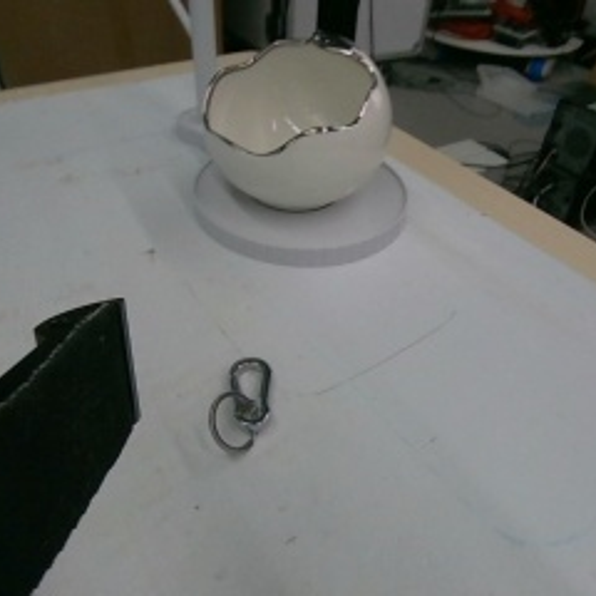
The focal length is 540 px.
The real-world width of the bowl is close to 12.5 cm.
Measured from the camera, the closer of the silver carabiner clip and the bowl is the silver carabiner clip.
